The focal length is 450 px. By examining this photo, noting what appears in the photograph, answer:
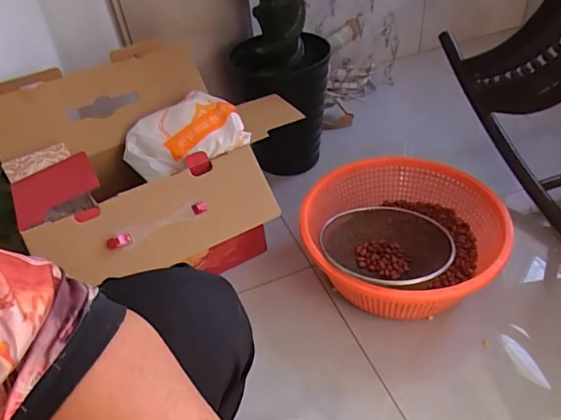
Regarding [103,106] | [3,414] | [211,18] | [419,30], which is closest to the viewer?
[3,414]

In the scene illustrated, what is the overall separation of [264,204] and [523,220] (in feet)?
1.913

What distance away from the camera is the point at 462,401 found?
725 millimetres

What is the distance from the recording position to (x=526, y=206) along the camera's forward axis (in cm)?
102.7

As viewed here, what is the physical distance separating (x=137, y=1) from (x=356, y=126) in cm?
71.5

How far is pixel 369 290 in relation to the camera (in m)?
0.720

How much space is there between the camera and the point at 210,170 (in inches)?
30.44

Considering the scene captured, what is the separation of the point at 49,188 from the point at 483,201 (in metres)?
0.769

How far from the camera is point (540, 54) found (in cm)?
77.1

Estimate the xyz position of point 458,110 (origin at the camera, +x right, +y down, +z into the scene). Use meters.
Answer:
(0.497, -0.279, 1.269)

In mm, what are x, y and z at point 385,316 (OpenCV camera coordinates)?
(191, 193, 821)

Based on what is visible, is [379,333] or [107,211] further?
[379,333]

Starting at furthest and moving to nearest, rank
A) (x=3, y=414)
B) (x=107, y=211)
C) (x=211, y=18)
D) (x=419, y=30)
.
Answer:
(x=419, y=30)
(x=211, y=18)
(x=107, y=211)
(x=3, y=414)

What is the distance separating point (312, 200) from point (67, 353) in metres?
0.677

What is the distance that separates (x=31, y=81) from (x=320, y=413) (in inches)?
27.94

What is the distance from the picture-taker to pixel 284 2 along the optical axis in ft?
2.636

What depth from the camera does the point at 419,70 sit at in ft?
4.305

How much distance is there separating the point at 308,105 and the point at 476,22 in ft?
2.043

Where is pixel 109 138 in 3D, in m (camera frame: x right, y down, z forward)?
(-0.312, -0.131, 0.825)

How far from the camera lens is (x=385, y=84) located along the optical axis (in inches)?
51.72

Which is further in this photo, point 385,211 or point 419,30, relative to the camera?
point 419,30

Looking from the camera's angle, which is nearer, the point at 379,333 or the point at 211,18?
the point at 379,333

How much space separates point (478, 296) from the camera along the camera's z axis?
0.814 meters
